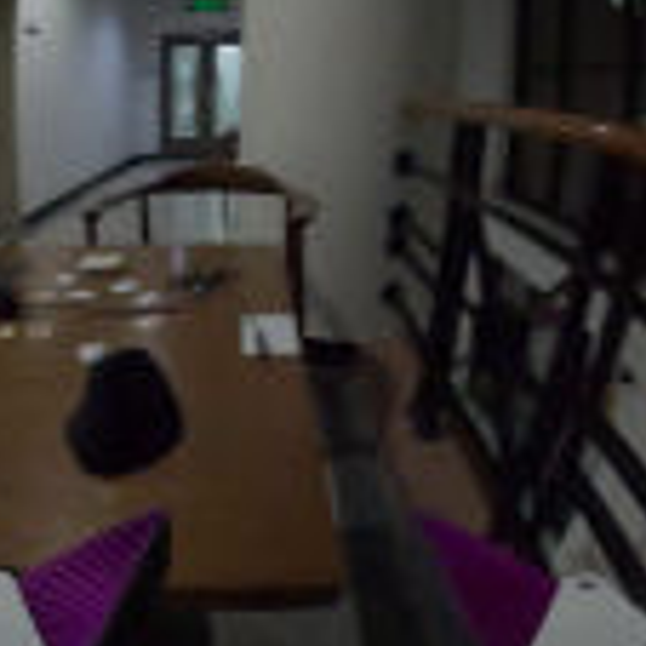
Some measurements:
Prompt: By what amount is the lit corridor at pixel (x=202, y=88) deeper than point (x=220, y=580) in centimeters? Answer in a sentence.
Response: Along the optical axis, the lit corridor at pixel (x=202, y=88) is offset behind point (x=220, y=580) by 667cm.

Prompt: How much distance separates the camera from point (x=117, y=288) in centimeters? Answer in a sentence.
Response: From the viewpoint of this photo, point (x=117, y=288) is 69cm away.

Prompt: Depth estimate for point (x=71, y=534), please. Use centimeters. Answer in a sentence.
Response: The depth of point (x=71, y=534) is 28cm.

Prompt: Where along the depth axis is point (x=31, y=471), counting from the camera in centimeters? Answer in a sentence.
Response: Point (x=31, y=471) is at a depth of 33cm.

